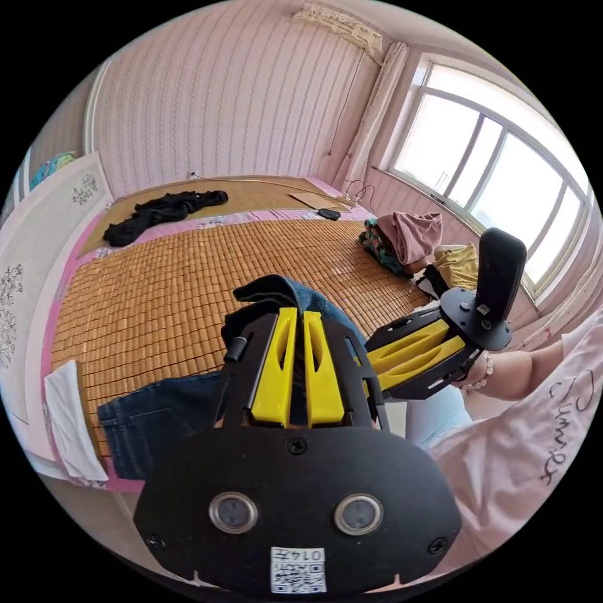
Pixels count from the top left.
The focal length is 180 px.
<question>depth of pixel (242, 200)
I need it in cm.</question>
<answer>About 126 cm.</answer>
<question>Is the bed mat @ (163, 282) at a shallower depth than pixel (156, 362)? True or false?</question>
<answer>False.</answer>
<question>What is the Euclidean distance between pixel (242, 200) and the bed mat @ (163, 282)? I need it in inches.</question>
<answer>About 40 in.</answer>
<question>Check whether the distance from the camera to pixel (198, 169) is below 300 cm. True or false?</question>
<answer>True.</answer>
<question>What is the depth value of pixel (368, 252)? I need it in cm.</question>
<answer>About 116 cm.</answer>
